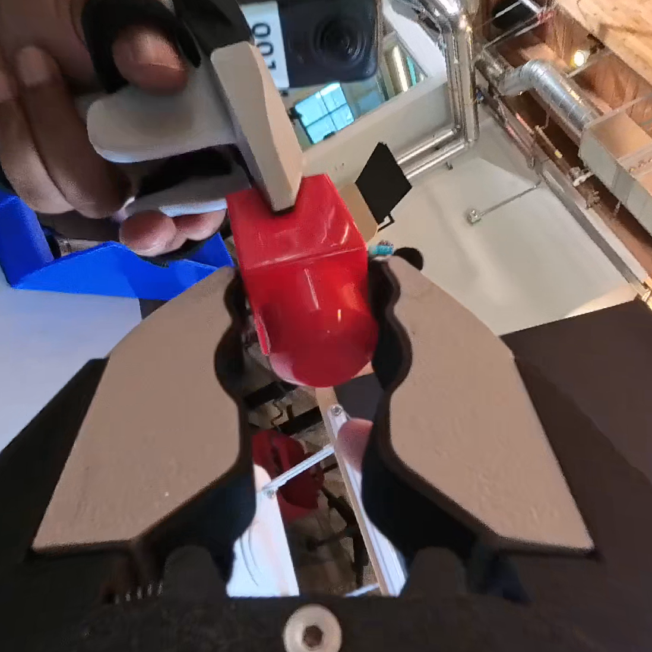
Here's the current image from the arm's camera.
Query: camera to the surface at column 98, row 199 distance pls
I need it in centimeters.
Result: 18 cm
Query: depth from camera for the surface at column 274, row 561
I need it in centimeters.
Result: 58 cm
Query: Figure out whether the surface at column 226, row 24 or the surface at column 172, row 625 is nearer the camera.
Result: the surface at column 172, row 625
